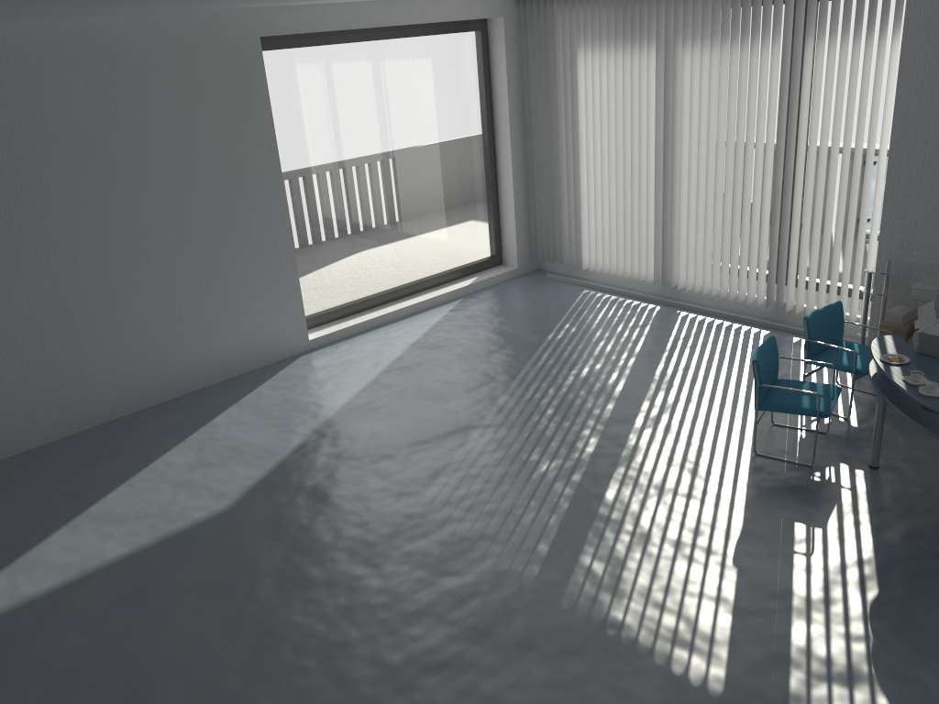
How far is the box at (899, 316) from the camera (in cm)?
661.6
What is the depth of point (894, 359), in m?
4.800
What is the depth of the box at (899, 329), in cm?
665.9
